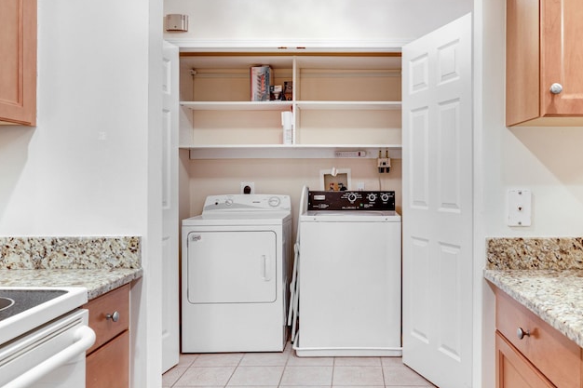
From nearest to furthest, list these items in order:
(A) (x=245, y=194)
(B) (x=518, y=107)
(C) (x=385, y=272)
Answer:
(B) (x=518, y=107)
(C) (x=385, y=272)
(A) (x=245, y=194)

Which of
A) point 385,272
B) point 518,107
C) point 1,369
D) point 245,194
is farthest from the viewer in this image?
point 245,194

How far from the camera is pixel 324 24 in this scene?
3267 millimetres

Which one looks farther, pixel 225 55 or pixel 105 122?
pixel 225 55

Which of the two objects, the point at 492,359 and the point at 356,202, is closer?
the point at 492,359

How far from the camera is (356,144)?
351 centimetres

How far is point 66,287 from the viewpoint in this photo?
1.25m

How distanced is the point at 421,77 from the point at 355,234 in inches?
40.4

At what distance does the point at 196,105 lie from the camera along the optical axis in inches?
133

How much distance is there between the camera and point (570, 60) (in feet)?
4.39

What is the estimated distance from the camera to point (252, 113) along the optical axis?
363 cm

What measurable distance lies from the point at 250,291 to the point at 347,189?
1118mm

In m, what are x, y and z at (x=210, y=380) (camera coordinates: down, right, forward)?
(1.09, -0.47, 2.68)

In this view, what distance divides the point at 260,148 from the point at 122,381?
7.34 ft

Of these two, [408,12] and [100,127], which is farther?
[408,12]

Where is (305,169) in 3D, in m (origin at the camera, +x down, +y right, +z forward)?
(-0.19, 0.11, 3.60)

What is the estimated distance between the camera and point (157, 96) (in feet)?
5.50

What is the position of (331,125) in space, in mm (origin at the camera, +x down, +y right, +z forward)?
(-539, 310, 3589)

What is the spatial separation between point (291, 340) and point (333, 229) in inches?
36.1

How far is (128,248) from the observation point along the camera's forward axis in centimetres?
158

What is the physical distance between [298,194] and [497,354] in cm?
226

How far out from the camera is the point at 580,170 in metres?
1.59

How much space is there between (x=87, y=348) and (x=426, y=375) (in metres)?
2.10
